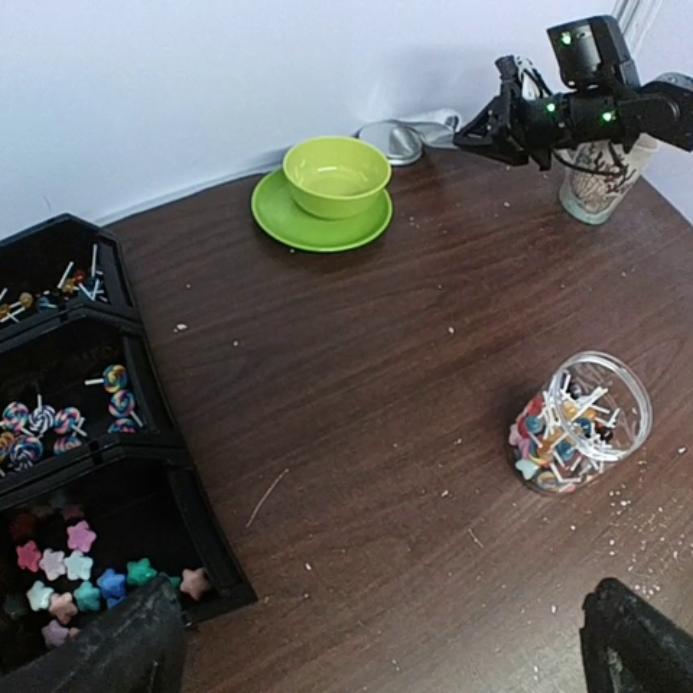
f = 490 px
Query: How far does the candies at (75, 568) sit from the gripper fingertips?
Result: The distance separating the candies at (75, 568) from the fingertips is 30.7 cm.
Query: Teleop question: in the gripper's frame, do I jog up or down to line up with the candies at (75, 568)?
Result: In the tool frame, pointing straight at the candies at (75, 568) requires the gripper to move down.
